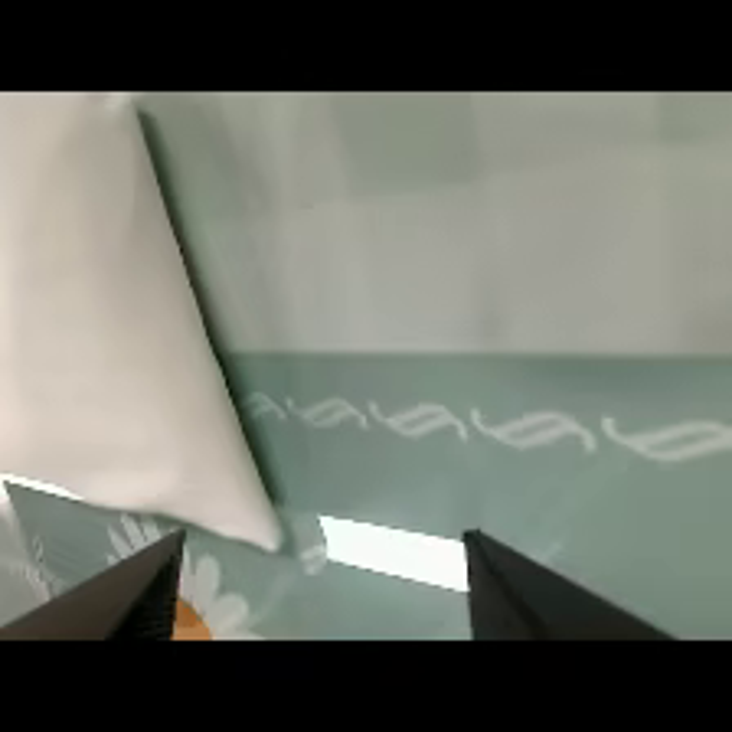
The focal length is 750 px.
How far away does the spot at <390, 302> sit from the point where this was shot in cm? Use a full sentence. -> The spot at <390, 302> appears at a camera distance of 20.0 centimetres.
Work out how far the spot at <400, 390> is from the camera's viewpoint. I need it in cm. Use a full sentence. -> The picture puts the spot at <400, 390> at a depth of 21.1 centimetres.
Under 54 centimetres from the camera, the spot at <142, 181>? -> yes
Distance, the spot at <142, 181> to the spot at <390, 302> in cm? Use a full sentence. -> The straight-line distance between the spot at <142, 181> and the spot at <390, 302> is 9.8 centimetres.
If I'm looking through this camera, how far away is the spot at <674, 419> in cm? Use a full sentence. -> The z-distance from the camera to the spot at <674, 419> is 16.3 centimetres.
